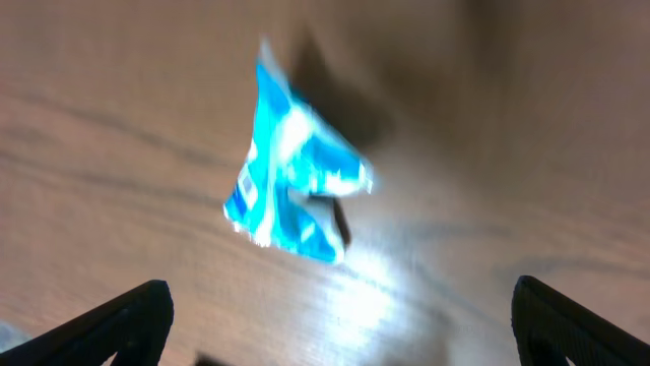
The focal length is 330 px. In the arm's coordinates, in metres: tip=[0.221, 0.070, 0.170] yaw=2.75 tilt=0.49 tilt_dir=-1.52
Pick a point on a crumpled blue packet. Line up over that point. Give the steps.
Crumpled blue packet: pixel (295, 188)
Spot straight below the gripper: (374, 220)
Offset right in the image ≈ -0.050 m
Offset up in the image ≈ 0.028 m
Image right, in the arm's axes = (cos(yaw), sin(yaw)) = (cos(2.75), sin(2.75)) = (-0.924, 0.382)
Image up, in the arm's axes = (-sin(yaw), cos(yaw)) = (-0.382, -0.924)
Move = offset right × image right + offset up × image up = -0.050 × (-0.924, 0.382) + 0.028 × (-0.382, -0.924) = (0.036, -0.045) m
New position = tip + move = (0.221, 0.070) + (0.036, -0.045) = (0.257, 0.025) m
Length of the move = √(0.036² + (-0.045)²) = 0.058 m
Already lined up (within 0.02 m)? 0.058 ≥ 0.02, so no
